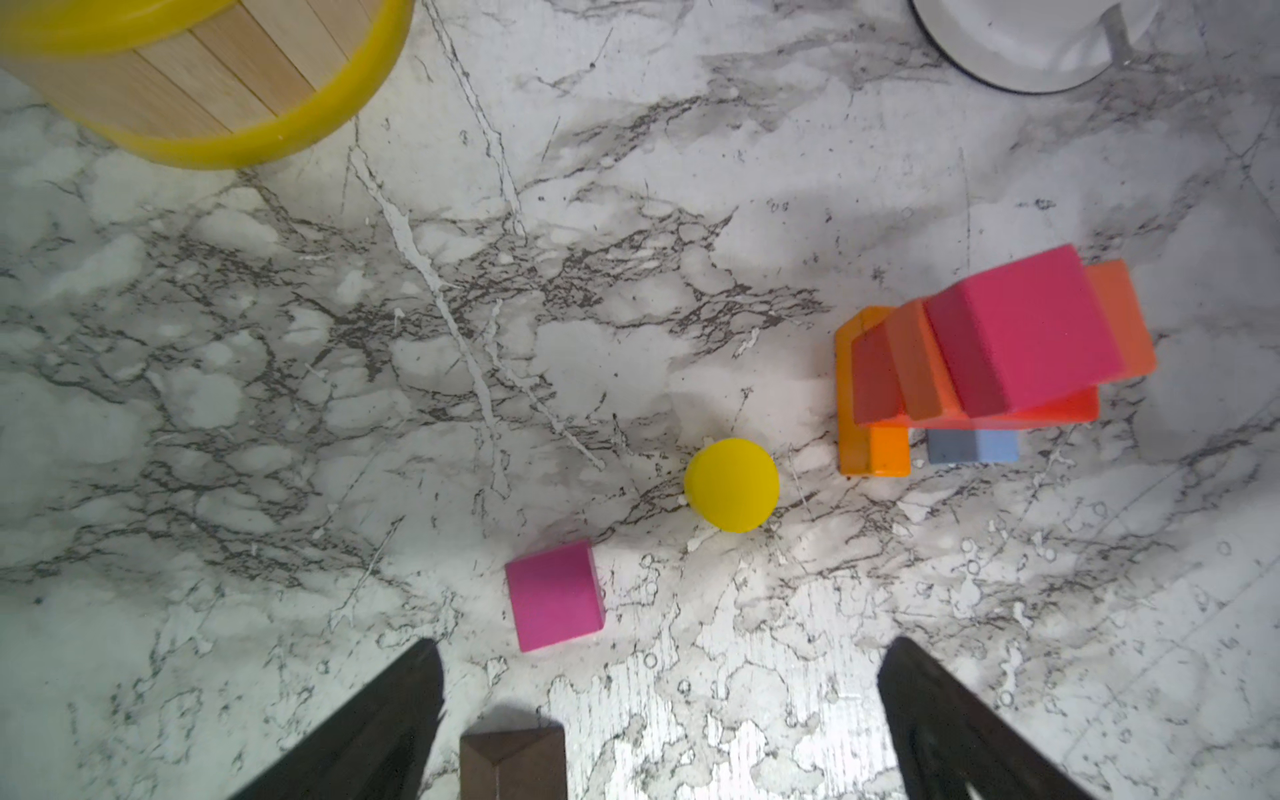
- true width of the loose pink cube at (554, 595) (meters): 0.03
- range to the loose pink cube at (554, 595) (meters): 0.16
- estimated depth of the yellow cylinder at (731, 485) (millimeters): 152
